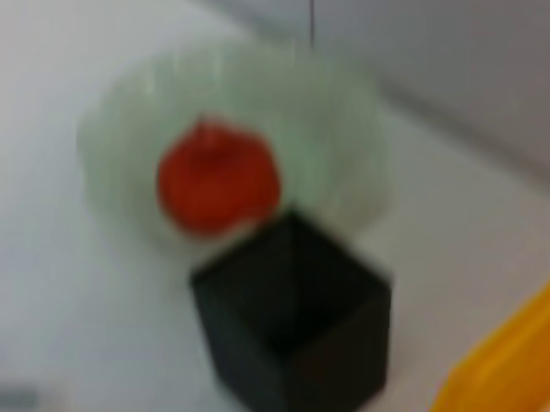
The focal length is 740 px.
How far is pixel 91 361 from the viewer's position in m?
0.454

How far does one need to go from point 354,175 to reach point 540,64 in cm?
14.1

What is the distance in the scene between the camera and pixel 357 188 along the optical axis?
1.787 feet

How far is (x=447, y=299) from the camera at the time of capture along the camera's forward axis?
47.1 centimetres

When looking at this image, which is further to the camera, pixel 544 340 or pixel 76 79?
pixel 76 79

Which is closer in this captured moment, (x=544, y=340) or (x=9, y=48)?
(x=544, y=340)

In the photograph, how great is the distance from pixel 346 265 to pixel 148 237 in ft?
0.651

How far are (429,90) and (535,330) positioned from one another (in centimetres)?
29.7

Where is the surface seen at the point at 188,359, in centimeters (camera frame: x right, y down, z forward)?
(-5.3, 9.5, 45.1)

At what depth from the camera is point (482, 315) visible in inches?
18.16

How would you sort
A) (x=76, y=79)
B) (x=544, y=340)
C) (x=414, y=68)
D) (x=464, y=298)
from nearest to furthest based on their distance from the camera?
(x=544, y=340), (x=464, y=298), (x=414, y=68), (x=76, y=79)

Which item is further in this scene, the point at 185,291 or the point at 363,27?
the point at 363,27

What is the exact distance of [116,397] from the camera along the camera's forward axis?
43.6 centimetres

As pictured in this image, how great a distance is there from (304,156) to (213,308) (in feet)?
0.756

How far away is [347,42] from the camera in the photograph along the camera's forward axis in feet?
2.040

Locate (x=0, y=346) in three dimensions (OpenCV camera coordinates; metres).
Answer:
(-0.175, 0.090, 0.466)

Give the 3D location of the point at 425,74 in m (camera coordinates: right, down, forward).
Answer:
(0.114, -0.100, 0.575)

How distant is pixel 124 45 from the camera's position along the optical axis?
2.299 ft

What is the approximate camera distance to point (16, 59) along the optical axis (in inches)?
27.39

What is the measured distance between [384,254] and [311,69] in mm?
163

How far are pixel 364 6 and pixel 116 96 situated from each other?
0.203 meters

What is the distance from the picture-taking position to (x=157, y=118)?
22.78 inches

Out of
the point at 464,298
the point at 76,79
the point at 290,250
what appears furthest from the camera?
the point at 76,79
